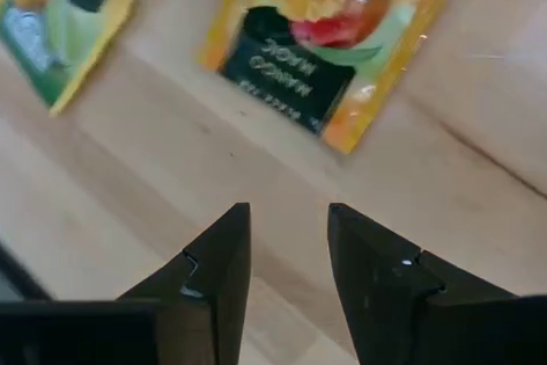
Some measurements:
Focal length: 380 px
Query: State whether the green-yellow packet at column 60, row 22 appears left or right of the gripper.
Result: Left
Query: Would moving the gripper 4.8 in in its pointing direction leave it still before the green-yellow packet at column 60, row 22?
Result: No
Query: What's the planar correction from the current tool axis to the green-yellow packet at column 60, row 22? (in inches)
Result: Left by 3.8 in and up by 2.1 in
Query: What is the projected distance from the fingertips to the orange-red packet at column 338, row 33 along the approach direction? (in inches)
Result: 1.1 in
